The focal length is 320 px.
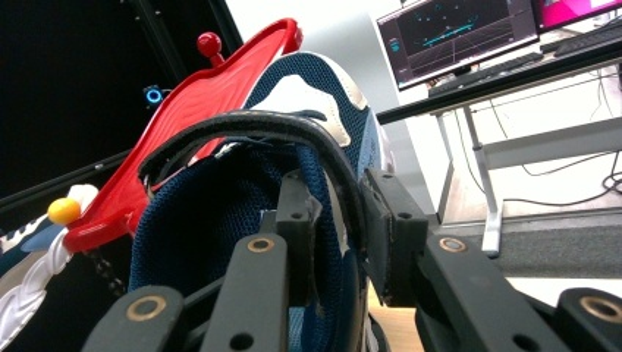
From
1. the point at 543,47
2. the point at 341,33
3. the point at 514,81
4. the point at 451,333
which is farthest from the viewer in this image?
the point at 341,33

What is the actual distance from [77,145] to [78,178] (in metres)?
0.132

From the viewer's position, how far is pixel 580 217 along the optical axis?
1423 mm

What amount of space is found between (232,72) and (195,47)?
4.323 ft

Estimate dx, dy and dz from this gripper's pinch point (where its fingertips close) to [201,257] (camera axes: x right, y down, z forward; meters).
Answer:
(-0.052, 0.024, 0.015)

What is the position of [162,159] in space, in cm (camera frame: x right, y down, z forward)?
(-5.2, -0.6, 11.1)

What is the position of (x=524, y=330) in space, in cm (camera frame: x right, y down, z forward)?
(3.4, 2.4, 4.9)

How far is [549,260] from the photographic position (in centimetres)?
127.6

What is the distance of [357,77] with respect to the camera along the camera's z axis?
1651mm

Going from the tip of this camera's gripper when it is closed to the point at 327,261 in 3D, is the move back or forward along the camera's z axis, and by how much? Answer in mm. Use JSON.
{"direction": "back", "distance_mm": 19}

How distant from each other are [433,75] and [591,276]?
1.021 meters

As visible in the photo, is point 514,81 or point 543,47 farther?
point 543,47

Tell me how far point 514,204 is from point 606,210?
36.7 cm

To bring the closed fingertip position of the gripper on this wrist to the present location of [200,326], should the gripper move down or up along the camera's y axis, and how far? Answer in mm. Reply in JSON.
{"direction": "down", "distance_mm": 22}

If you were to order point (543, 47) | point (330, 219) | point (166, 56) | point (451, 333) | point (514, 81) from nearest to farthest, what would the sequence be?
point (451, 333)
point (330, 219)
point (514, 81)
point (543, 47)
point (166, 56)

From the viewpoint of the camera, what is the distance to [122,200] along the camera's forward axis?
37.7 centimetres

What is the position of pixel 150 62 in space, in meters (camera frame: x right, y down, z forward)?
(-0.728, -0.523, 1.448)

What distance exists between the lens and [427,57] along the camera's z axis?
150.0cm

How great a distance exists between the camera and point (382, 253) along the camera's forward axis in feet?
0.270

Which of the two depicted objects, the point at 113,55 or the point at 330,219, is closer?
the point at 330,219

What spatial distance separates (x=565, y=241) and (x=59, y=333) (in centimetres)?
193.2

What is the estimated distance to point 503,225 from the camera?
62.38 inches

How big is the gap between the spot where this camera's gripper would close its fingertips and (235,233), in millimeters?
46

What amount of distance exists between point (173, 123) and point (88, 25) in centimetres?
118.0

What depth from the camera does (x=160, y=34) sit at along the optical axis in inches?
57.01

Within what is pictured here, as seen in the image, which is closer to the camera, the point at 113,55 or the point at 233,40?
the point at 113,55

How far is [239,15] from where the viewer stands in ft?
5.695
